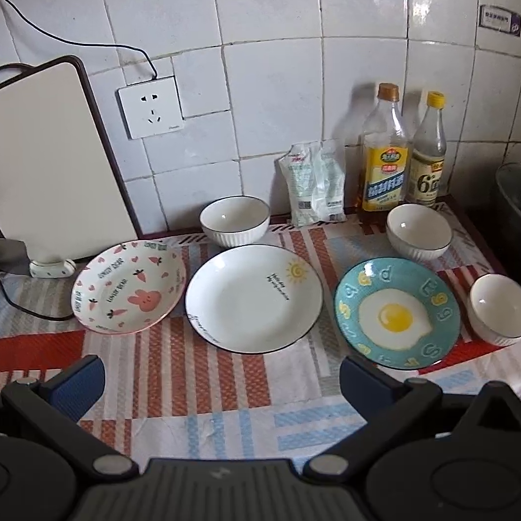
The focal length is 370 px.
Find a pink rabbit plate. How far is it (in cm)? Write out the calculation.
Location: (133, 282)
Edge pixels: (72, 307), (185, 269)
Size in pixels = √((185 - 72)² + (307 - 269)²) = 119 px
Real size ≈ 20.1 cm
Depth = focal length × real size / size in pixels = 370 × 20.1 / 119 = 62.5 cm
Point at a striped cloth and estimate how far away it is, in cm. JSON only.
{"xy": [179, 396], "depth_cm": 48.0}
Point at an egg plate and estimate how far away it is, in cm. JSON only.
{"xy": [396, 312], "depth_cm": 50.8}
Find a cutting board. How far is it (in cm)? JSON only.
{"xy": [31, 142], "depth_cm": 51.8}
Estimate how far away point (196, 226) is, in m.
0.715
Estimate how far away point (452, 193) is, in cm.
68.3
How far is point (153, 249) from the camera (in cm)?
64.8
